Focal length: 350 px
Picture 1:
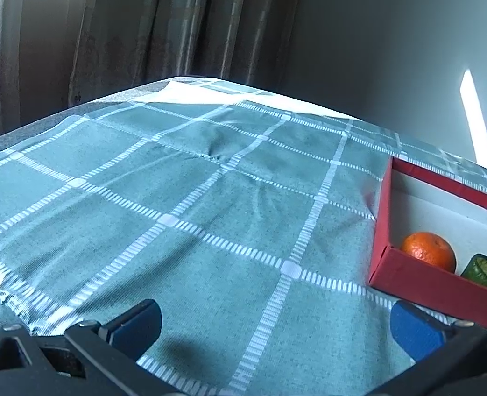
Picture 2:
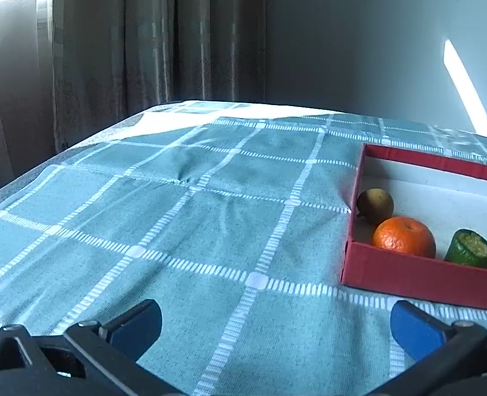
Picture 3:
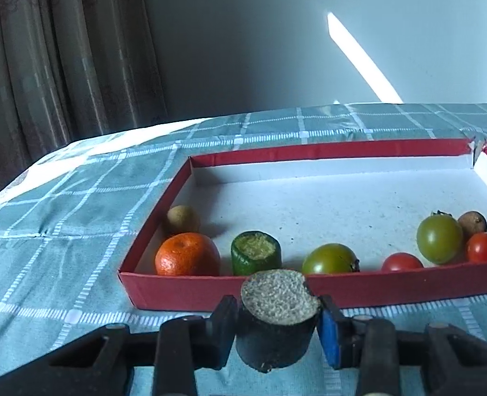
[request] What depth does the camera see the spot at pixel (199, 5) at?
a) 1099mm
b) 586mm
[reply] a
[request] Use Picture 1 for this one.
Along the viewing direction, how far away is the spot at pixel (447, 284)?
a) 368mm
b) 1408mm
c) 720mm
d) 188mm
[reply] d
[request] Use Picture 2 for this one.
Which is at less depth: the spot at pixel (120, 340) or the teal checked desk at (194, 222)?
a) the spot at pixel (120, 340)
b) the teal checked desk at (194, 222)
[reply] a
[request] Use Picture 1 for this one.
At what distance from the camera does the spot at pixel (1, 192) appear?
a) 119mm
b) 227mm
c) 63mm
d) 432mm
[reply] b
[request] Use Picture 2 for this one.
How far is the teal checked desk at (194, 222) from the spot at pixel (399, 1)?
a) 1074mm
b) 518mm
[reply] a
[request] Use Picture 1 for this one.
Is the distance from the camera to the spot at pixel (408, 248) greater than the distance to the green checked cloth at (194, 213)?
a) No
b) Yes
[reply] a
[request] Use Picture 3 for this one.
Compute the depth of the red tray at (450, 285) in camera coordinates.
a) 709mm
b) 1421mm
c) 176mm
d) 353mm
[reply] c
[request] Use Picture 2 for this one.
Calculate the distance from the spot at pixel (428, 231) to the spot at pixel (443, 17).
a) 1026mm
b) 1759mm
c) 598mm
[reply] a
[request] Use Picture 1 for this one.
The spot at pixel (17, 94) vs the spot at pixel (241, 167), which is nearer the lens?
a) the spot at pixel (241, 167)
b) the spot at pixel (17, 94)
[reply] a
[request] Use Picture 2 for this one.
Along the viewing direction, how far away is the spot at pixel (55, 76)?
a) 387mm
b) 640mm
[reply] b
